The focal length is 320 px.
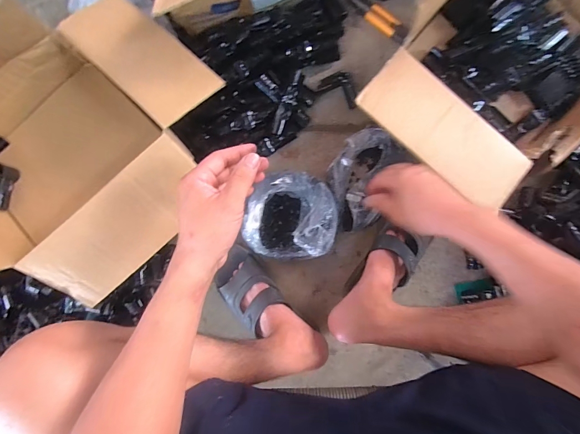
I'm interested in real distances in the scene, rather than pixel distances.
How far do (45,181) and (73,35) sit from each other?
26.4 cm

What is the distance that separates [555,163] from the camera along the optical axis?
1.818ft

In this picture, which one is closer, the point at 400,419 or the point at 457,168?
the point at 400,419

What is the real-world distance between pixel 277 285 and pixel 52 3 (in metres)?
0.809

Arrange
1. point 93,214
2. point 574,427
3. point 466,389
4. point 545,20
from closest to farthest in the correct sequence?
1. point 574,427
2. point 466,389
3. point 93,214
4. point 545,20

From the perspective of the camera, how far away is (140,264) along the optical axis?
1.860ft

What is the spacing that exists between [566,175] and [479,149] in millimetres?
246

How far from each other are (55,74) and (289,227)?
1.789 ft

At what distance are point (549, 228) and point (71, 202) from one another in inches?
35.57

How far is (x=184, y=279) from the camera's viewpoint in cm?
31.5

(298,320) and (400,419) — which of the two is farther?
(298,320)

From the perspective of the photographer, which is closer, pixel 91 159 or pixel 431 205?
pixel 431 205

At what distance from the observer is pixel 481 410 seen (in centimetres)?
37.8

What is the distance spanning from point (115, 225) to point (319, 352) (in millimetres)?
416

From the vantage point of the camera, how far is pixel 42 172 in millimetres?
608

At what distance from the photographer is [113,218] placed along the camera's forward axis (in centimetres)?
51.8

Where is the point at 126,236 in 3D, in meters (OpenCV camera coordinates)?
(-0.274, 0.033, 0.541)

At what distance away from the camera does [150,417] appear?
0.285 m

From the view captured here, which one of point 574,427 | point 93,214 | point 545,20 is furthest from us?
point 545,20

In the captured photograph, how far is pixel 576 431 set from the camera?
1.095 ft

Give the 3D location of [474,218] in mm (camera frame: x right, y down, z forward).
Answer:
(203, 2, 354)

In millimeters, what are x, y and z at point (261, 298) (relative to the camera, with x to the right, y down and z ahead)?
(-54, 156, 617)

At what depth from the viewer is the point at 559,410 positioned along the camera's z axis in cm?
34.8
